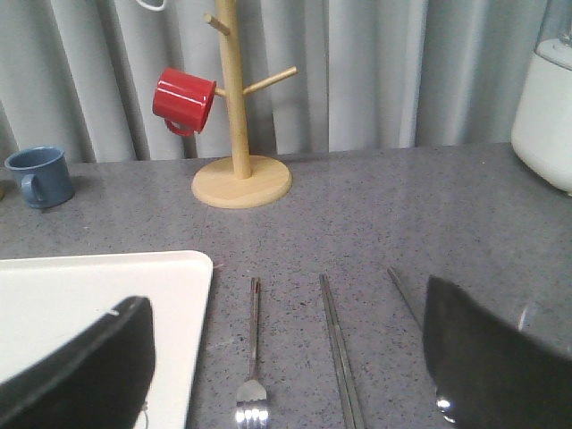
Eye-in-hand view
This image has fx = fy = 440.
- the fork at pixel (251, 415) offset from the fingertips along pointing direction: 6.5 inches
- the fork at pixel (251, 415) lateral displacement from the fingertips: 1.1 inches to the left
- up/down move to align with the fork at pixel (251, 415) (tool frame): 8.0 inches down
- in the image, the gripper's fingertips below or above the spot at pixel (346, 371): above
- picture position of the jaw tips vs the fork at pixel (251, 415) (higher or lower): higher
